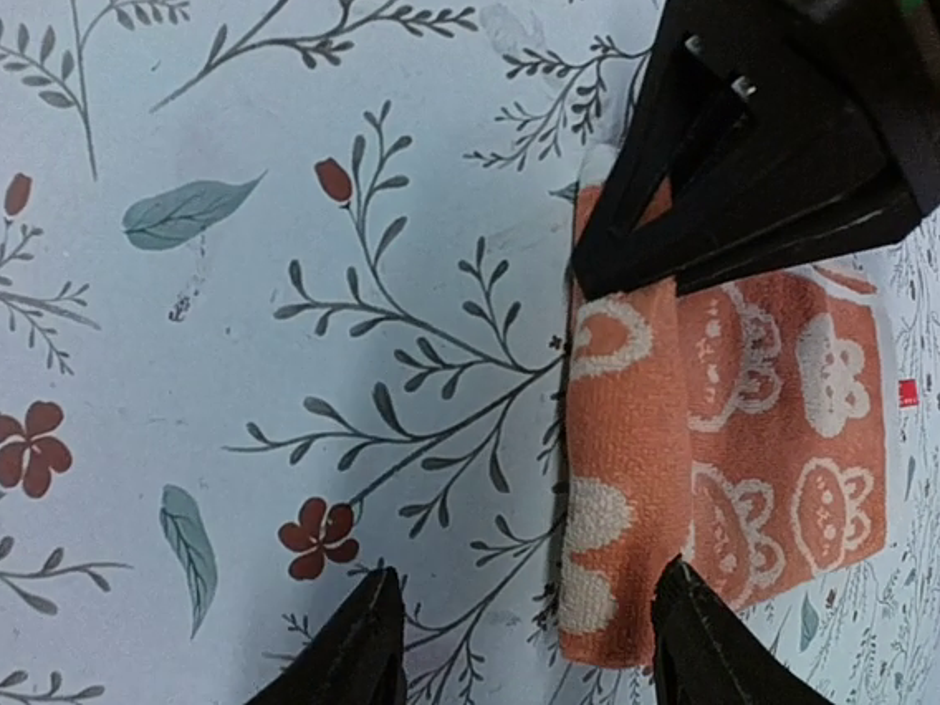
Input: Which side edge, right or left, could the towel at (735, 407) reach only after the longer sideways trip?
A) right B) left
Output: B
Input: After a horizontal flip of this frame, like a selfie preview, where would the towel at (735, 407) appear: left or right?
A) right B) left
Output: B
